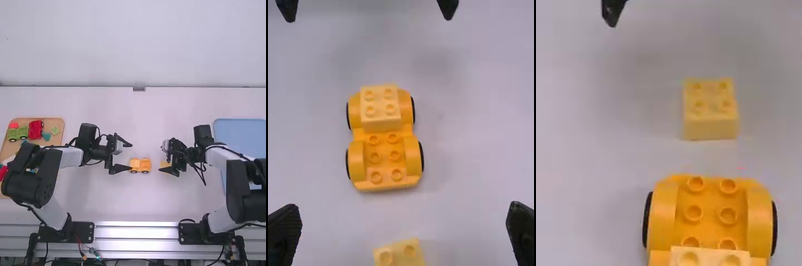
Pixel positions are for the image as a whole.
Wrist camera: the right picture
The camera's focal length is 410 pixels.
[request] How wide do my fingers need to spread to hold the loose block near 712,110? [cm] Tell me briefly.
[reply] It's about 3.4 centimetres across.
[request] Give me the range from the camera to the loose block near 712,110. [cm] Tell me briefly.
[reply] About 24.7 centimetres from the camera.
